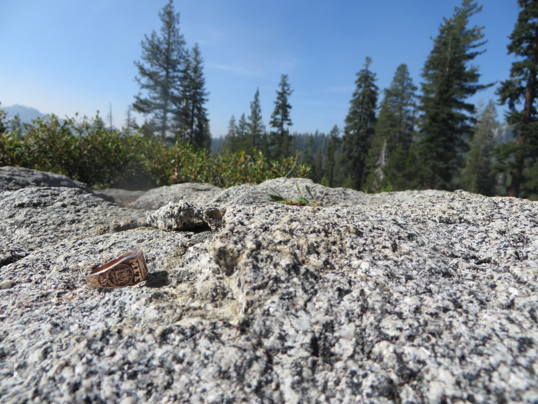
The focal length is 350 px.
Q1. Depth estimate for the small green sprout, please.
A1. 11.5 in

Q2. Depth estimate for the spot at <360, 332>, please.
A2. 6.5 in

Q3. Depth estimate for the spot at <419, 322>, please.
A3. 6.5 in

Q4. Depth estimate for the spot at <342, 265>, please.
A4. 7.6 in

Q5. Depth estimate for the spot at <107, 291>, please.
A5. 8.0 in

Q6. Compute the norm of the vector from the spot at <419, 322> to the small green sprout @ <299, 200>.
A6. 5.8 in

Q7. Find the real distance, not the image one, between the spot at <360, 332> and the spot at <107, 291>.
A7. 5.5 in

